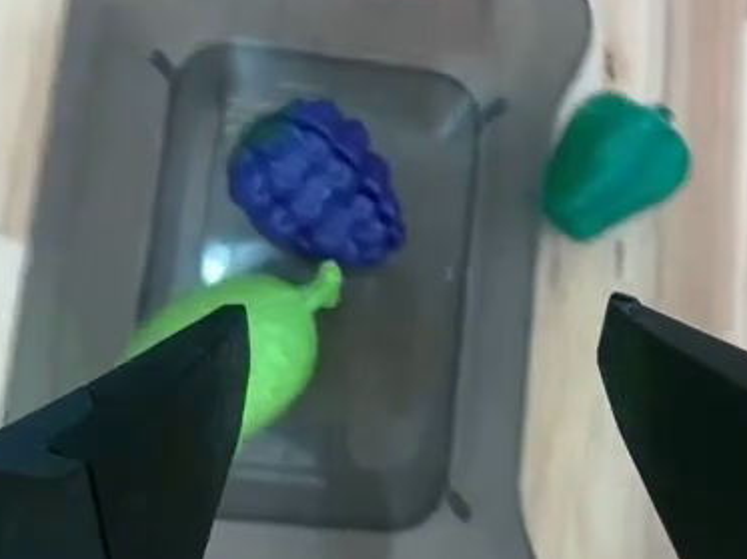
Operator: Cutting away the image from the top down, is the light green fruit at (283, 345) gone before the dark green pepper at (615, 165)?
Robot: No.
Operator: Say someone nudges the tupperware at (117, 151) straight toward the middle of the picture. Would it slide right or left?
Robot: Right.
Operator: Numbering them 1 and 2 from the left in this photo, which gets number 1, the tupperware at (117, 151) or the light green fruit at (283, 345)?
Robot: The tupperware.
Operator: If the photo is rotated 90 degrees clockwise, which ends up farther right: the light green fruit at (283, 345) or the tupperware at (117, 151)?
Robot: The tupperware.
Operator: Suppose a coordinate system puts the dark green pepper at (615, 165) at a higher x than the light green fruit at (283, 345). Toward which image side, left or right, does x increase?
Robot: Right.
